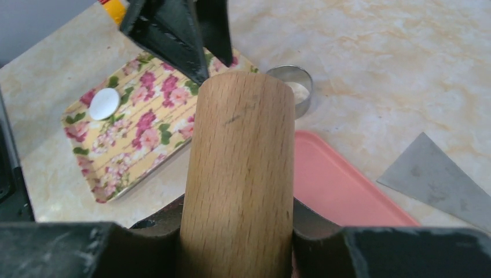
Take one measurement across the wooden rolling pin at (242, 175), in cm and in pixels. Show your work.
Real size ~ 3.2 cm
Opposite edges: (187, 174), (292, 177)
Size in the image = sqrt((292 - 187)**2 + (177 - 174)**2) = 105 px
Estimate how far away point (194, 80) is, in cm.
23.7
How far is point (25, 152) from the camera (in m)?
0.43
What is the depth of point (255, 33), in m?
0.42
